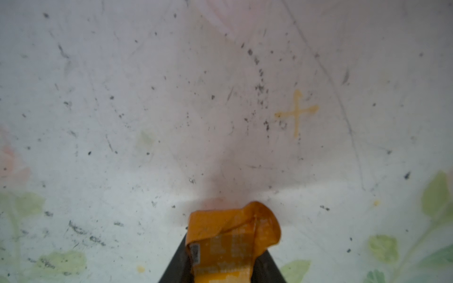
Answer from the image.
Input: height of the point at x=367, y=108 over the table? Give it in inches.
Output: 0.0 inches.
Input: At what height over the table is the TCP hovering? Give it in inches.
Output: 1.1 inches.
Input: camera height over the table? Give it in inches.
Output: 3.8 inches.
